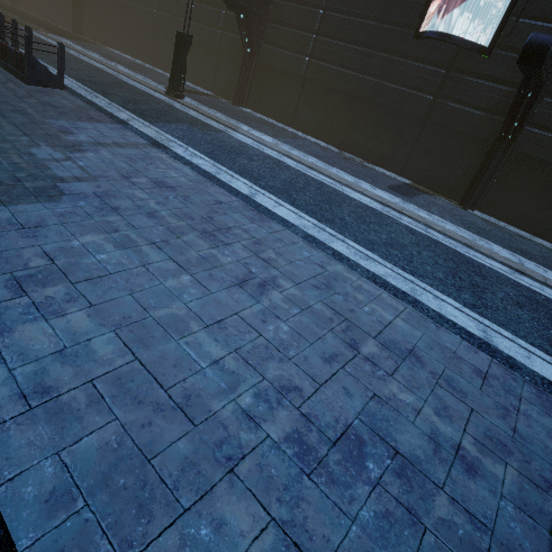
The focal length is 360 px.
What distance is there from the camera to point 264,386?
3.45 meters

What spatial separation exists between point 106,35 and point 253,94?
15.1 meters

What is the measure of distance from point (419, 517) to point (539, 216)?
41.9 feet

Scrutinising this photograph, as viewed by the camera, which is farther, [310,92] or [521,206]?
[310,92]

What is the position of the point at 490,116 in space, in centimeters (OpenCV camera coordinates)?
(738, -552, 1203)

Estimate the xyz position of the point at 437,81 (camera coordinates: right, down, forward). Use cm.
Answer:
(591, -713, 1266)

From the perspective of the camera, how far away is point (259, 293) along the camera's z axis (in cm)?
466

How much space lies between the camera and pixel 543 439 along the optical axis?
4.00 meters

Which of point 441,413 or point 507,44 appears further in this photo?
point 507,44

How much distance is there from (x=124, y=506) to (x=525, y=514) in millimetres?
3175

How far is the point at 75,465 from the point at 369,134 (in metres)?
15.4

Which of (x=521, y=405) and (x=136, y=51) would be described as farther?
(x=136, y=51)

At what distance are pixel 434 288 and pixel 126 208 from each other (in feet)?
17.5

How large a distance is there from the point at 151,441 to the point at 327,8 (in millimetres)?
17448

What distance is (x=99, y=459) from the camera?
2518 millimetres

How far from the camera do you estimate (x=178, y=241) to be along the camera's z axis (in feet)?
16.9

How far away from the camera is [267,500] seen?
2632mm

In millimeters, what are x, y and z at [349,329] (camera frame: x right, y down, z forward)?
(915, 657, 4591)

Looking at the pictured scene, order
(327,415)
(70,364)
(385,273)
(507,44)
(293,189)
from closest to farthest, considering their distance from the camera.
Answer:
(70,364) → (327,415) → (385,273) → (293,189) → (507,44)

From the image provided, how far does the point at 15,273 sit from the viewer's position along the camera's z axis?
3.68 meters

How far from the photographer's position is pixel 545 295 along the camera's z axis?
25.4 feet

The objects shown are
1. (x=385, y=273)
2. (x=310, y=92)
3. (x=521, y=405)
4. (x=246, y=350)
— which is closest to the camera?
(x=246, y=350)

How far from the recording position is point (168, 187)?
6.67 meters
